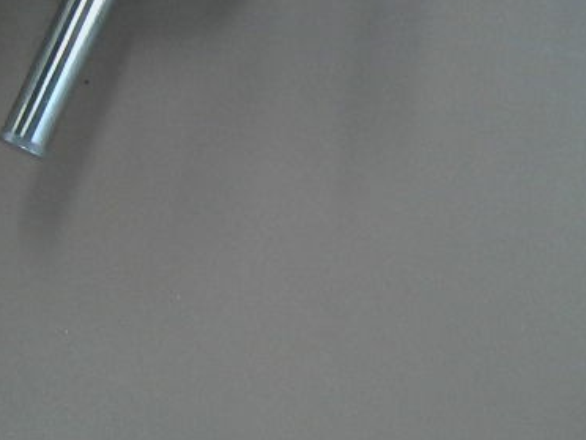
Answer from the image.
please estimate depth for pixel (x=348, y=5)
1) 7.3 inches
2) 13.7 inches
2) 13.7 inches

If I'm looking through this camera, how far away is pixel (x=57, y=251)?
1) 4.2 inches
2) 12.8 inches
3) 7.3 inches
2) 12.8 inches

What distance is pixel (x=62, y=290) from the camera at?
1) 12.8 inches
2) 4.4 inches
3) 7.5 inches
1) 12.8 inches

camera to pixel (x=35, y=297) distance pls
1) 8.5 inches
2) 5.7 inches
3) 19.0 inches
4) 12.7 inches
4) 12.7 inches

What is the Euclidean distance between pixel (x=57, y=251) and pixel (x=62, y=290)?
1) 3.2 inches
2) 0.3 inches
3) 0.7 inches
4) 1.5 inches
3) 0.7 inches

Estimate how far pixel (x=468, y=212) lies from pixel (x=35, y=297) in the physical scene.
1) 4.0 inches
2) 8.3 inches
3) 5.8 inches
2) 8.3 inches

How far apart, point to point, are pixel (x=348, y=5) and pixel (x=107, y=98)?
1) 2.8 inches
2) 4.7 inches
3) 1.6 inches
2) 4.7 inches

